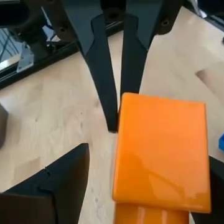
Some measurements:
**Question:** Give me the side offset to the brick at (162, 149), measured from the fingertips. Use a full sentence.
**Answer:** Seen from the wrist camera, the brick at (162, 149) is offset from the fingertips by 0.8 cm to the right.

